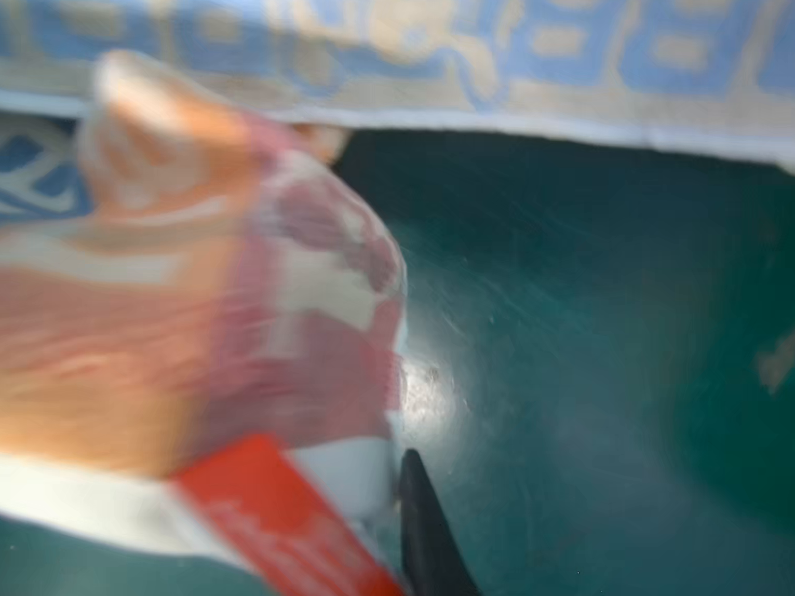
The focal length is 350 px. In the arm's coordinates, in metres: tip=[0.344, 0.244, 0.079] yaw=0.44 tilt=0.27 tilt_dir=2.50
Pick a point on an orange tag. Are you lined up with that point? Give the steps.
Orange tag: pixel (311, 561)
Spot straight below the gripper: (393, 360)
Offset right in the picture ~ -0.006 m
Offset up in the picture ~ 0.013 m, ignoring height (the point only appears below the landing spot because of the viewpoint)
Picture right, in the arm's axes = (cos(yaw), sin(yaw)) = (cos(0.44), sin(0.44)) = (0.905, 0.426)
Picture up, in the arm's axes = (-sin(yaw), cos(yaw)) = (-0.426, 0.905)
Move = offset right * picture right + offset up * picture up = -0.006 * (0.905, 0.426) + 0.013 * (-0.426, 0.905) = (-0.011, 0.009) m
New position = tip + move = (0.344, 0.244) + (-0.011, 0.009) = (0.333, 0.253) m
Length of the move = sqrt((-0.011)**2 + 0.009**2) = 0.014 m
Lined up (within 0.02 m)? 0.014 < 0.02, so yes
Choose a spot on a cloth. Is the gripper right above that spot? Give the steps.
Cloth: pixel (727, 70)
Spot straight below the gripper: (393, 360)
Offset right in the picture ~ 0.108 m
Offset up in the picture ~ 0.106 m
Picture right, in the arm's axes = (cos(yaw), sin(yaw)) = (cos(0.44), sin(0.44)) = (0.905, 0.426)
Picture up, in the arm's axes = (-sin(yaw), cos(yaw)) = (-0.426, 0.905)
Move = offset right * picture right + offset up * picture up = 0.108 * (0.905, 0.426) + 0.106 * (-0.426, 0.905) = (0.053, 0.142) m
New position = tip + move = (0.344, 0.244) + (0.053, 0.142) = (0.397, 0.386) m
Length of the move = sqrt(0.053**2 + 0.142**2) = 0.152 m
Lined up (within 0.02 m)? 0.152 >= 0.02, so no
